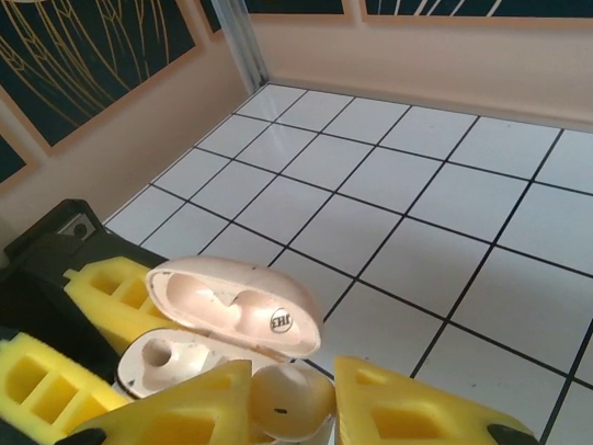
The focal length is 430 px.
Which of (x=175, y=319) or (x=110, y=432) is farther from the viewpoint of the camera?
(x=175, y=319)

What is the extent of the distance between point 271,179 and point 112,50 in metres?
0.331

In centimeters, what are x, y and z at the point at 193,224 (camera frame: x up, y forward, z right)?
(-0.2, 59.3, -14.2)

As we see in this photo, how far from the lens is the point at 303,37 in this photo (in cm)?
75.1

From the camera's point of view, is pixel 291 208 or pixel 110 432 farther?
pixel 291 208

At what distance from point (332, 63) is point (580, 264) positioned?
510 mm

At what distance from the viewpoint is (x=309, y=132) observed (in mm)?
670

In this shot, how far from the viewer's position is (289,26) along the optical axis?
2.470 ft

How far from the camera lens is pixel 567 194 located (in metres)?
0.456

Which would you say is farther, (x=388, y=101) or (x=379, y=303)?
(x=388, y=101)

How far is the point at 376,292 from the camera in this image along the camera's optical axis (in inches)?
17.25

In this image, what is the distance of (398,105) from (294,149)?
16.9 centimetres

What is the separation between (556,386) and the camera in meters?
0.335

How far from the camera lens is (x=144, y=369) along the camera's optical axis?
11.1 cm

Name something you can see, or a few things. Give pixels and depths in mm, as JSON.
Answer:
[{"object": "pale earbud", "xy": [296, 395], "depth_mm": 83}, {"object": "case", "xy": [164, 360], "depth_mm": 117}]

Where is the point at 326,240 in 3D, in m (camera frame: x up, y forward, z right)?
(-0.021, 0.504, 0.034)

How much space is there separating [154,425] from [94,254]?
89 millimetres

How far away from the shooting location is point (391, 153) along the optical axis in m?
0.579
